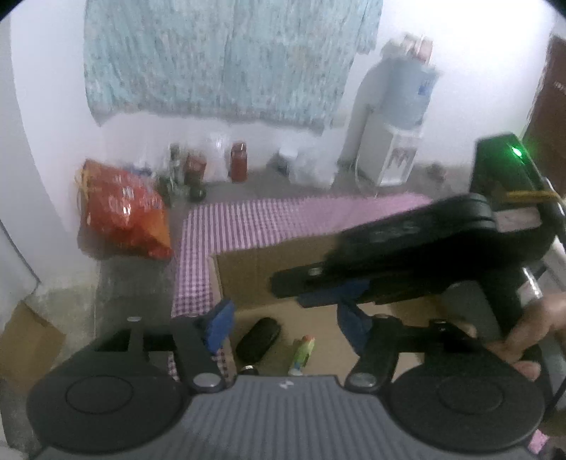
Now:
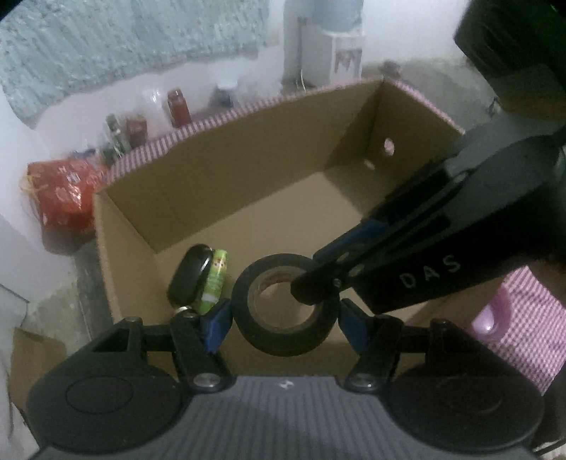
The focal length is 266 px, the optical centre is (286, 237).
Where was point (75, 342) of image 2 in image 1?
[79, 340]
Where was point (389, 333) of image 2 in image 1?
on the gripper
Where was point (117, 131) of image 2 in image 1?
[177, 163]
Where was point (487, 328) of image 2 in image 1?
hidden
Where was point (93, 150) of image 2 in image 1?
[149, 172]
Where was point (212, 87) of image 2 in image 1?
[274, 151]
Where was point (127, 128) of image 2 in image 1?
[187, 163]
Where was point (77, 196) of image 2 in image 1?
[126, 212]
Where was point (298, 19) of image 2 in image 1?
[367, 106]
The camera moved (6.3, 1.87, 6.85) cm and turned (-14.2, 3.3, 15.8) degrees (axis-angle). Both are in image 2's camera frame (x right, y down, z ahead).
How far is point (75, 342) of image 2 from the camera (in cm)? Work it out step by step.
Match in image 1: (79, 340)
Lens distortion: too large to triangulate
Depth ≈ 63.2 cm
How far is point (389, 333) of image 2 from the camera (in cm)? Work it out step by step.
Match in image 1: it moves with the camera, so can't triangulate
Depth ≈ 8.5 cm
